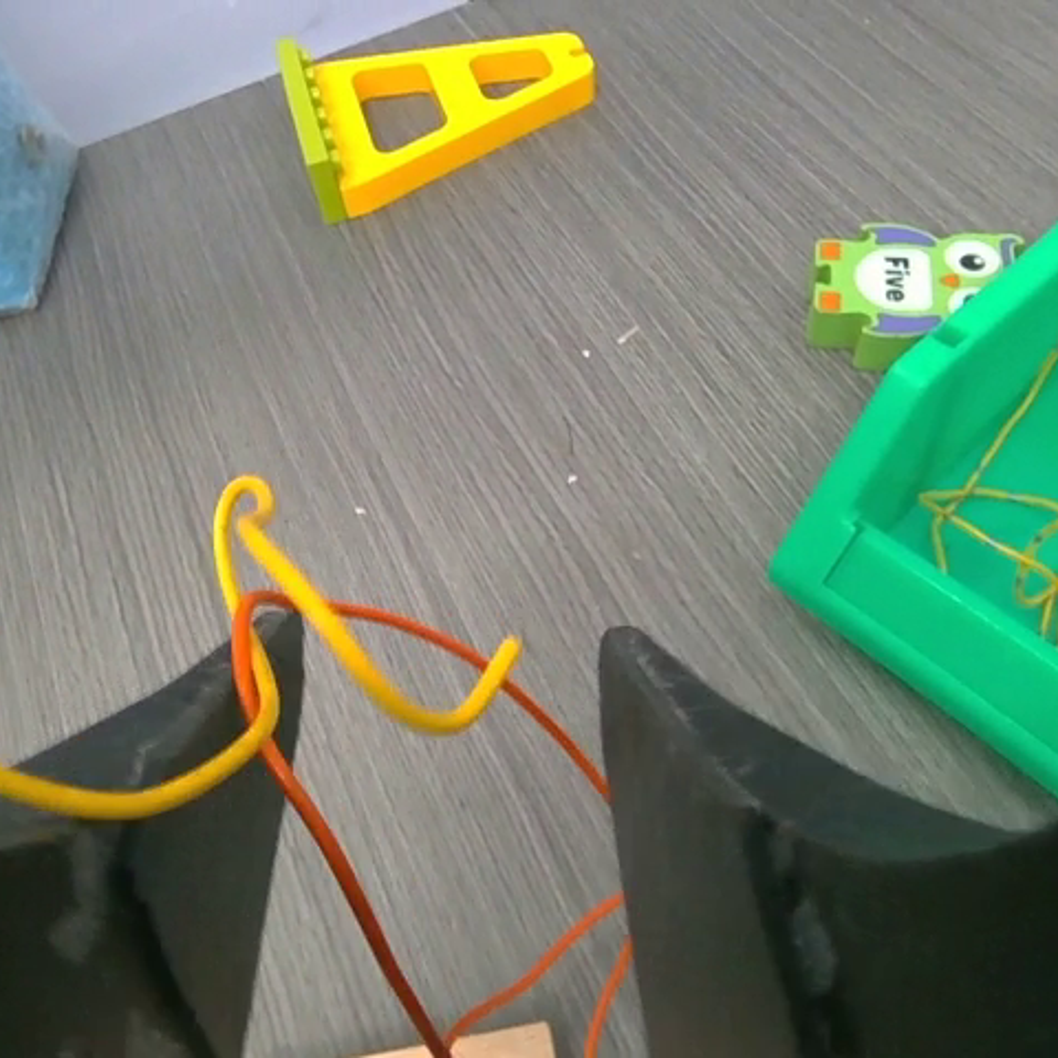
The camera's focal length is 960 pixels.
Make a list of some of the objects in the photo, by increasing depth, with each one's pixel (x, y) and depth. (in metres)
1. green owl toy: [878, 292]; 0.324 m
2. yellow plastic bracket: [492, 93]; 0.438 m

